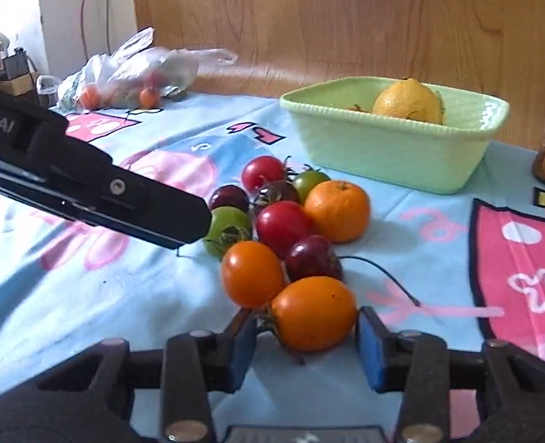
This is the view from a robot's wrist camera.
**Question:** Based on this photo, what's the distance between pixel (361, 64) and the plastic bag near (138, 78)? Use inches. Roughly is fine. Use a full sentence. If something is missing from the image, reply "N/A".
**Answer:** The direct distance between pixel (361, 64) and the plastic bag near (138, 78) works out to 13 inches.

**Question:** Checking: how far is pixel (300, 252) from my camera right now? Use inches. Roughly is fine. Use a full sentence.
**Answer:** Pixel (300, 252) sits 7 inches from the camera.

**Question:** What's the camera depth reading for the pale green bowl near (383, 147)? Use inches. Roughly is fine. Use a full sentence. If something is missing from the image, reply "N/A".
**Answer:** Along the camera's viewing axis, the pale green bowl near (383, 147) is 10 inches out.

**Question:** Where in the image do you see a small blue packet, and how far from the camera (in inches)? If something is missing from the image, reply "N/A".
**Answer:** N/A

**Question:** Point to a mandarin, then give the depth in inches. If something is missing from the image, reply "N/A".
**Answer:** (338, 210), 8 inches

